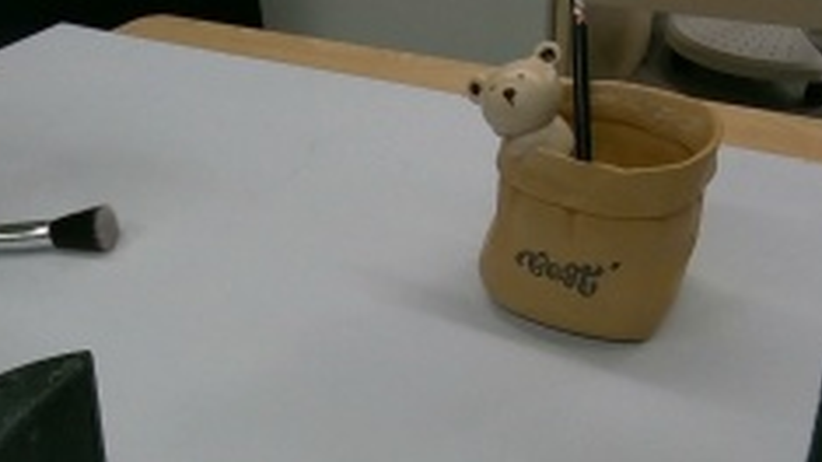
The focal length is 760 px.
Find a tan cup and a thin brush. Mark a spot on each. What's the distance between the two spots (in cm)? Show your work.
Tan cup: pixel (589, 250), depth ≈ 26.9 cm
Thin brush: pixel (82, 232), depth ≈ 37.1 cm
Difference in the image plane ≈ 22.1 cm
Depth difference = 37.1 − 26.9 = 10.2 cm
Distance = √(difference in the image plane² + depth difference²) = √(22.1² + 10.2²) = 24.3 cm
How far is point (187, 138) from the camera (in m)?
0.469
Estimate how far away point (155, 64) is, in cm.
57.3
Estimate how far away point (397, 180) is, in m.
0.407
